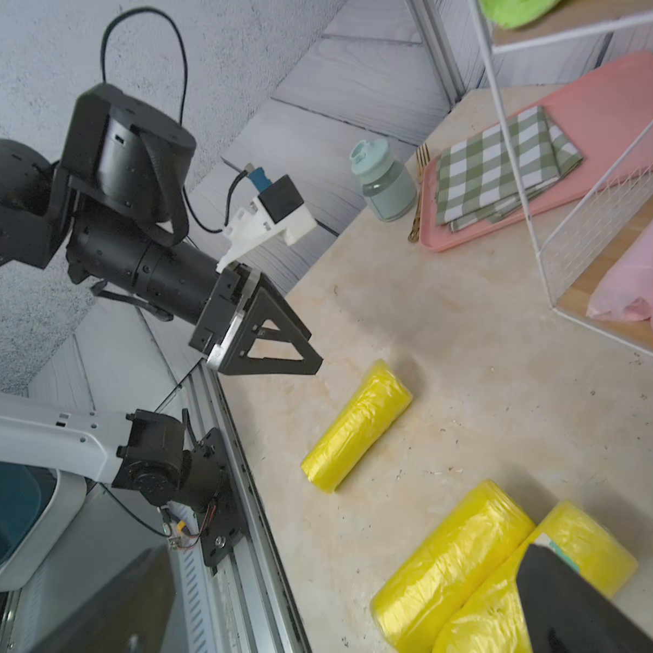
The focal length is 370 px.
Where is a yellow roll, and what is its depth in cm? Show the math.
Pixel: (382, 398)
Endpoints: (309, 480), (396, 377)
Apparent size = sqrt((396 - 309)^2 + (480 - 377)^2) = 135 px
True size ≈ 13.5 cm
Distance from the camera = focal length * true size / apparent size = 370 * 13.5 / 135 = 37.0 cm
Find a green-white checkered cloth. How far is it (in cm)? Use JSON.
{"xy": [476, 193], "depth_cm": 49.8}
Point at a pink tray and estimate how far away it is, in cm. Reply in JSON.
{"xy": [603, 107], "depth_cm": 45.4}
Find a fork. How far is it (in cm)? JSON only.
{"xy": [422, 151], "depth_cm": 64.3}
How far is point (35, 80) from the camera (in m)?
0.47
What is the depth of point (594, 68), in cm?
51.6
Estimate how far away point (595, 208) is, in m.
0.40
